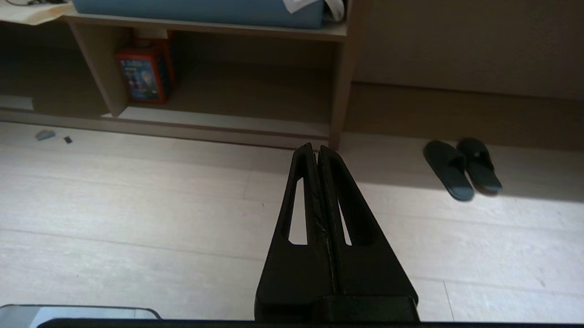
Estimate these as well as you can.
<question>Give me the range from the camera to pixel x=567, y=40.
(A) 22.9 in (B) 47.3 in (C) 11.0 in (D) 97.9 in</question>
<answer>B</answer>
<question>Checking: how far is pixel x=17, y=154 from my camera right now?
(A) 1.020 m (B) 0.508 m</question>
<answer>A</answer>
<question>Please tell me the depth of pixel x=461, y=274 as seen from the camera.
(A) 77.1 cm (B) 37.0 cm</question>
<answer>A</answer>
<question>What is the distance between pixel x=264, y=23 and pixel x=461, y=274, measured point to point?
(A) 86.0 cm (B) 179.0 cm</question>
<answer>A</answer>
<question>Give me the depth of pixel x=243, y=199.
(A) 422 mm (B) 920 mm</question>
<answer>B</answer>
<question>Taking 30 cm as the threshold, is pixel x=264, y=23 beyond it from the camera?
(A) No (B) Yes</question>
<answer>B</answer>
